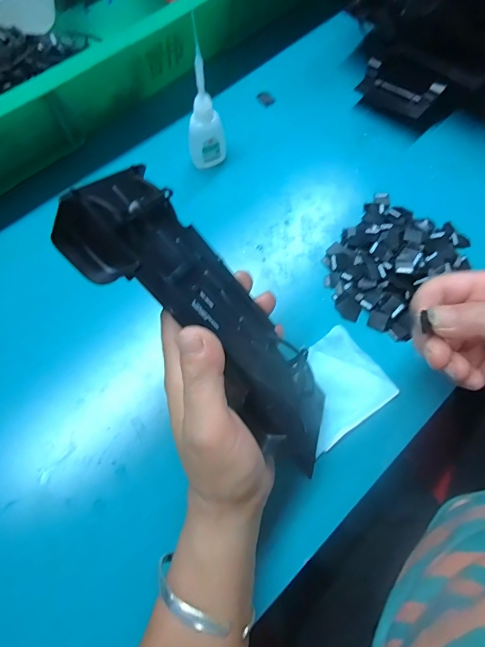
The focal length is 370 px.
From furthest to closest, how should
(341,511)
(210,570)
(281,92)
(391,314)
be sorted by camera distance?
(281,92) > (391,314) > (341,511) > (210,570)

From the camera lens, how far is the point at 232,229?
1.133ft

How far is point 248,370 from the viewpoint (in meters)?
0.21

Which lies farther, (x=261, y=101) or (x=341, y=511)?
(x=261, y=101)

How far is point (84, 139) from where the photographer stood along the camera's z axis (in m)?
0.36

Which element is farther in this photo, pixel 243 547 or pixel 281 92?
pixel 281 92

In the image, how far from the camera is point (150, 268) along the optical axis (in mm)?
189

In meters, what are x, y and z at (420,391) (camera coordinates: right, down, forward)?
(0.137, 0.053, 0.288)

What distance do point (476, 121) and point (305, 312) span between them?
0.873 ft

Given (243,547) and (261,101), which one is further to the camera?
(261,101)

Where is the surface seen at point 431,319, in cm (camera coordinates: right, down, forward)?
(11.3, -0.2, 22.3)

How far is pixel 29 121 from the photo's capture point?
0.32 metres

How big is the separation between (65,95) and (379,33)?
0.30 metres

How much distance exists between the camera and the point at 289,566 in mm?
247

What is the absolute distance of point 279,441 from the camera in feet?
0.71

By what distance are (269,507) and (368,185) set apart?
297mm

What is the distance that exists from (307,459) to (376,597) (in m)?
0.23

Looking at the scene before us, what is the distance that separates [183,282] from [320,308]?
149 millimetres

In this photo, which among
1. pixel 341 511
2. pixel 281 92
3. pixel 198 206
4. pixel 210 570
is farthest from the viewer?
pixel 281 92

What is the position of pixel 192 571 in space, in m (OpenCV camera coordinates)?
(-0.026, 0.129, 0.195)

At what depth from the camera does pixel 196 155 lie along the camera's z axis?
0.35 m

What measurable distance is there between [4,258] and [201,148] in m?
0.20

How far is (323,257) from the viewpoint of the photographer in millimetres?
334
